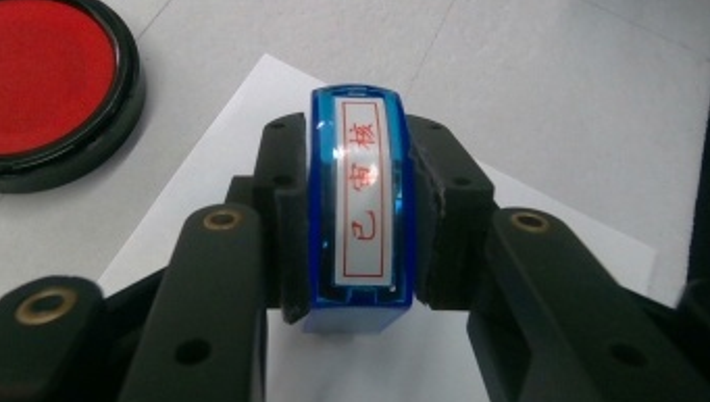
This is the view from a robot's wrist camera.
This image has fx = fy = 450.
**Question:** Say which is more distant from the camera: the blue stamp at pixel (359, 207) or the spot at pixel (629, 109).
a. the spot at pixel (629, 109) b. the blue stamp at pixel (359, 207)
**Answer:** a.

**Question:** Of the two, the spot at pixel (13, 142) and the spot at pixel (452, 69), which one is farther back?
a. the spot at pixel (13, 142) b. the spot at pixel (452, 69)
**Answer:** b.

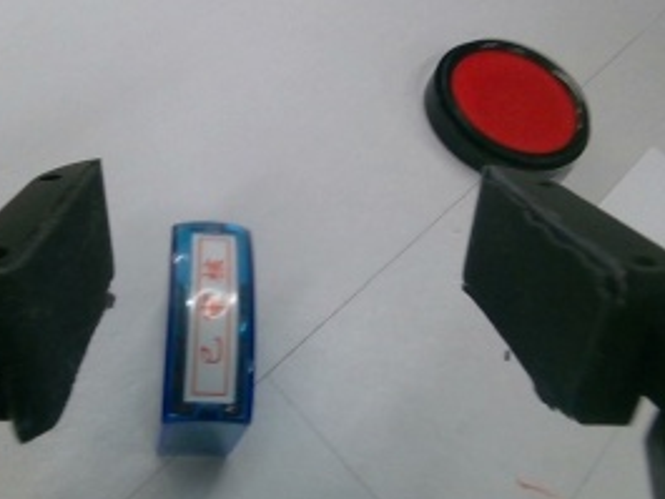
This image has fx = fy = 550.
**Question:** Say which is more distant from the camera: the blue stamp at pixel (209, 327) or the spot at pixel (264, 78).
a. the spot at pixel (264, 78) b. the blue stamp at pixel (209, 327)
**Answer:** a.

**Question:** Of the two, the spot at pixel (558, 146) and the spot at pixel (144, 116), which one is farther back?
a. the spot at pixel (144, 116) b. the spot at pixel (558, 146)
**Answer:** b.

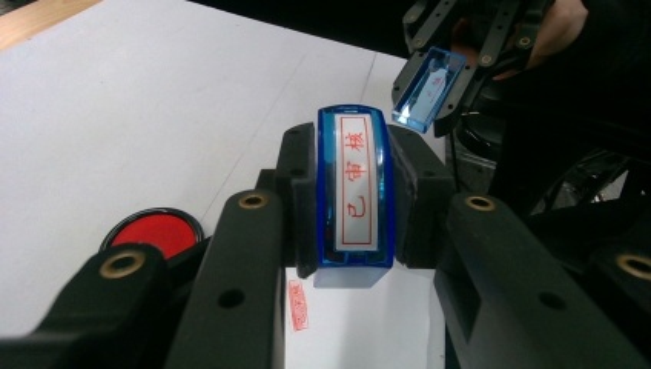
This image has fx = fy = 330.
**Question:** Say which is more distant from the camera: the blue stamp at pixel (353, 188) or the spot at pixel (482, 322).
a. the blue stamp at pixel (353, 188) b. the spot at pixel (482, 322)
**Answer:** a.

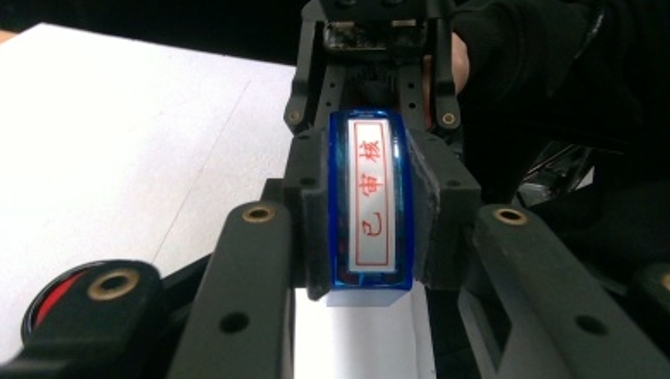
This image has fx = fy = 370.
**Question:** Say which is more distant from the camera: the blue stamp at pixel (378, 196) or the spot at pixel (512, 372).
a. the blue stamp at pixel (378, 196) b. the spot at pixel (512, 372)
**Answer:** a.

